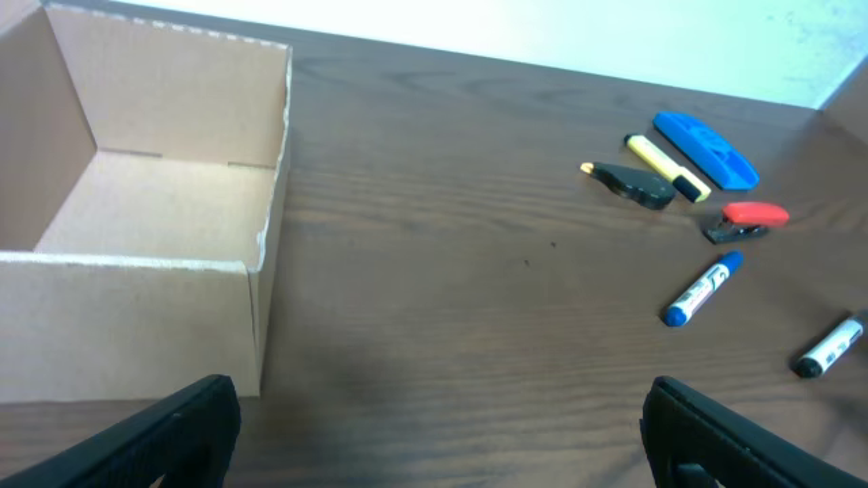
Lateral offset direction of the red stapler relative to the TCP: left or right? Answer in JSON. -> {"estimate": "right"}
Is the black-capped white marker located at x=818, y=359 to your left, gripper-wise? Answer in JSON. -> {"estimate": false}
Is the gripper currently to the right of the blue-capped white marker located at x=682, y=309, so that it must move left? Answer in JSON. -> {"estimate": false}
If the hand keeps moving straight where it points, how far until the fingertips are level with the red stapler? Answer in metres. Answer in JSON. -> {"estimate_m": 0.316}
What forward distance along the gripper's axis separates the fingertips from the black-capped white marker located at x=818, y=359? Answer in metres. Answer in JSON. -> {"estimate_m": 0.185}
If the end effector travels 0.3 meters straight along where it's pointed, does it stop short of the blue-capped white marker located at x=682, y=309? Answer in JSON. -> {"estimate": false}
